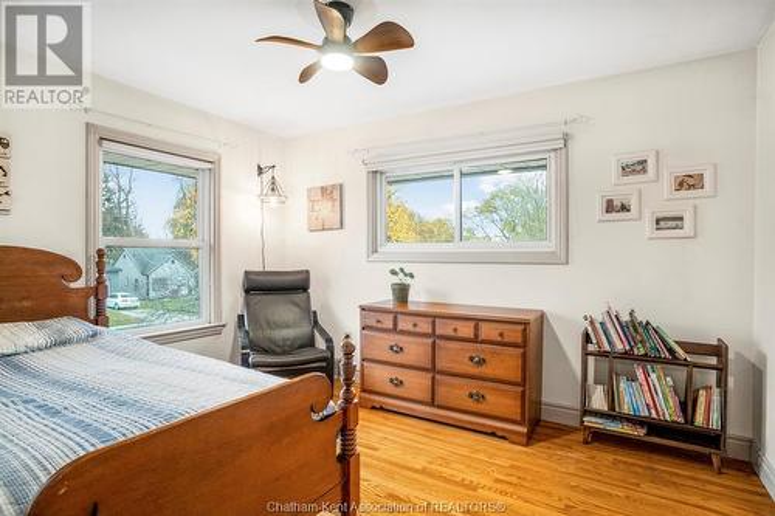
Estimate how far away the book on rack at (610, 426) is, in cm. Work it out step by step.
Endpoints: (582, 418), (646, 430)
True size ≈ 39.5 cm
Size in the image = √((646 − 582)² + (430 − 418)²) = 65 px
Focal length ≈ 410 px
Depth = focal length × true size ÷ size in the image = 410 × 39.5 ÷ 65 = 249.2 cm
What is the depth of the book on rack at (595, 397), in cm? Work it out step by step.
Endpoints: (597, 383), (597, 409)
True size ≈ 16.2 cm
Size in the image = 409 − 383 = 26 px
Depth = focal length × true size ÷ size in the image = 410 × 16.2 ÷ 26 = 255.5 cm
